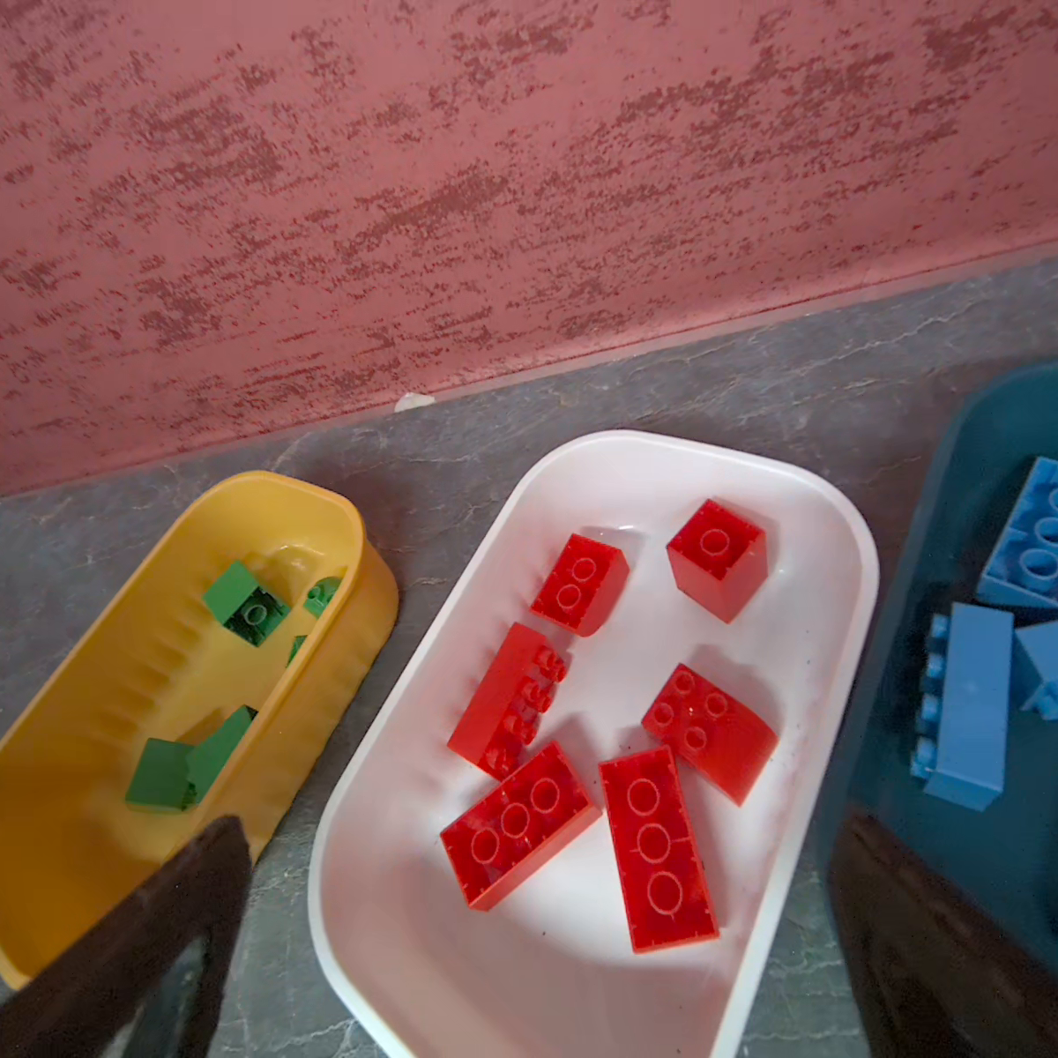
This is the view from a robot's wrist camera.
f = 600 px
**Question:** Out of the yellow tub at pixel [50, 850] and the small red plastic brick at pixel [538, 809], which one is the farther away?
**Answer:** The yellow tub

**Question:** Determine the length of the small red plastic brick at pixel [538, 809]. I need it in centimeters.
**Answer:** ~6.4 cm

